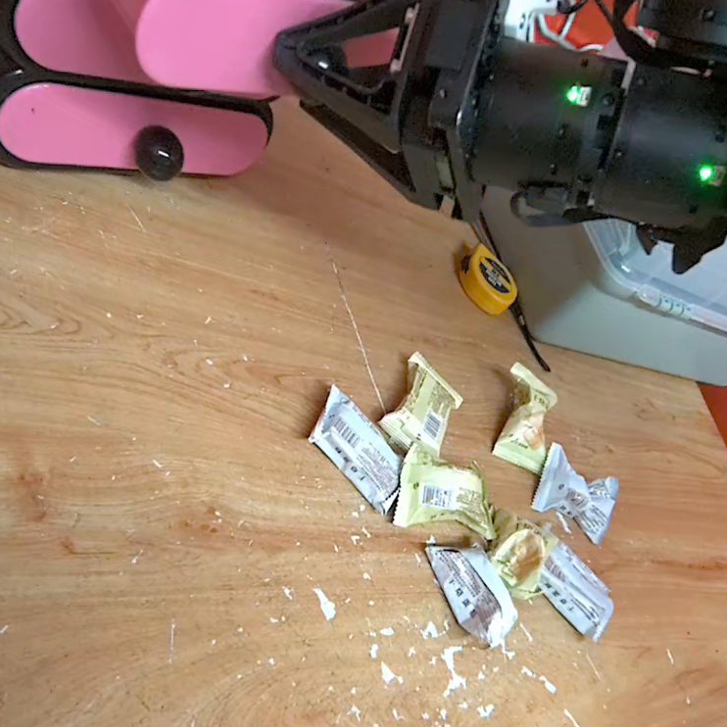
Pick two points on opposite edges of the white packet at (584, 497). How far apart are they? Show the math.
Physical size ≈ 6.7 cm
Edge pixels: (542, 474), (612, 512)
Size in pixels = sqrt((612 - 542)^2 + (512 - 474)^2) = 80 px
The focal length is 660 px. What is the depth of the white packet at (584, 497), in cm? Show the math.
Distance = focal length * physical size / size in pixels = 660 * 6.7 / 80 = 55.3 cm
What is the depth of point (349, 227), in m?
0.565
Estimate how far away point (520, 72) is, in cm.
27.0
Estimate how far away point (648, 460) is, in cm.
67.4
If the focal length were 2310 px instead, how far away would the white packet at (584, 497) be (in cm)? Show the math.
Distance = focal length * physical size / size in pixels = 2310 * 6.7 / 80 = 193.5 cm
